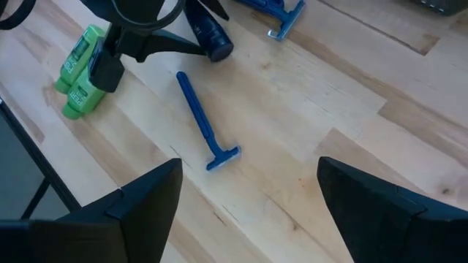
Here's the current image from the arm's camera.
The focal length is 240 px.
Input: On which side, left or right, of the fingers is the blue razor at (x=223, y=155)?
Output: Relative to my fingers, the blue razor at (x=223, y=155) is on my left.
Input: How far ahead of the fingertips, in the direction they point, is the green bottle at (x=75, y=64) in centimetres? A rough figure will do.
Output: For the fingertips to be even with the green bottle at (x=75, y=64), the arm must advance 21 centimeters.
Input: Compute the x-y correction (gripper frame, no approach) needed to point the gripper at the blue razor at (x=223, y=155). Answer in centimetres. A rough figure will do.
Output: Aligning the claw with the blue razor at (x=223, y=155) in the tool frame takes 2 centimeters left and 5 centimeters down.
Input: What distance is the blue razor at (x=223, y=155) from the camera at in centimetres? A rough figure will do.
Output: The distance between the lens and the blue razor at (x=223, y=155) is 24 centimeters.
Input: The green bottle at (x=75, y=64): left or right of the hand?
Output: Measured against the claw, the green bottle at (x=75, y=64) lies left.
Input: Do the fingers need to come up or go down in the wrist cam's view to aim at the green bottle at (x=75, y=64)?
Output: Per the wrist feed, pointing the jaws at the green bottle at (x=75, y=64) needs a move up.
